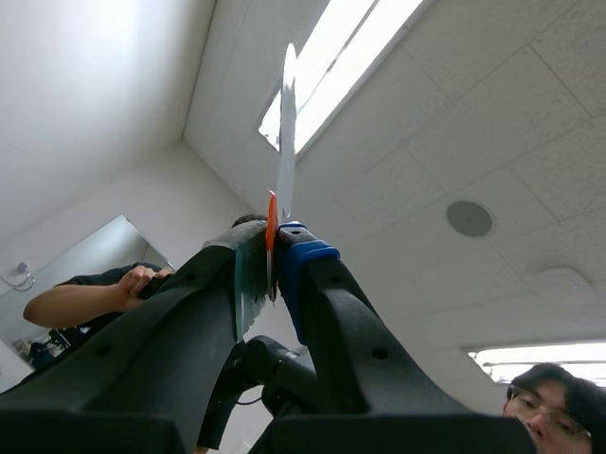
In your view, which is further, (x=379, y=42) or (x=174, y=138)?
(x=174, y=138)

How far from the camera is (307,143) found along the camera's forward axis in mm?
1769

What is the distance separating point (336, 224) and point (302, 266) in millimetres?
1990

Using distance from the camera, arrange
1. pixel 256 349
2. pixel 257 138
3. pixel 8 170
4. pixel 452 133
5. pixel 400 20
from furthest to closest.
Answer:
pixel 257 138 → pixel 8 170 → pixel 452 133 → pixel 400 20 → pixel 256 349

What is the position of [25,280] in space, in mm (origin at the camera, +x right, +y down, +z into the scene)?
(-1536, 301, 1976)

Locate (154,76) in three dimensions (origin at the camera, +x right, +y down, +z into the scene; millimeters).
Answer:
(-707, -684, 1685)

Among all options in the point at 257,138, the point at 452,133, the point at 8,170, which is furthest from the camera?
the point at 257,138

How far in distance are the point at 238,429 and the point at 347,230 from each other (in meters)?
1.357

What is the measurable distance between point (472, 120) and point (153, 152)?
1.880 m

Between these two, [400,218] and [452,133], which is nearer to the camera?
[452,133]

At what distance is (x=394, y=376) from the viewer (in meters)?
0.060

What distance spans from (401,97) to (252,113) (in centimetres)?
84.4

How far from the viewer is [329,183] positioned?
1891 millimetres

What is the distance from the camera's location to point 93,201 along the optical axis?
2.179 m

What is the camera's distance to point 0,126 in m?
1.298

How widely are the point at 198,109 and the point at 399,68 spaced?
4.297ft

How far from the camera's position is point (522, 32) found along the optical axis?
99.1 cm

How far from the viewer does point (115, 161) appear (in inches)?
81.27

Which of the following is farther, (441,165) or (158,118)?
(158,118)

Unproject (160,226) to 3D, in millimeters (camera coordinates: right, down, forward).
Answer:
(-933, 10, 2321)

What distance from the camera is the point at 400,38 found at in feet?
3.883

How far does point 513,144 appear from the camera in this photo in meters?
1.202
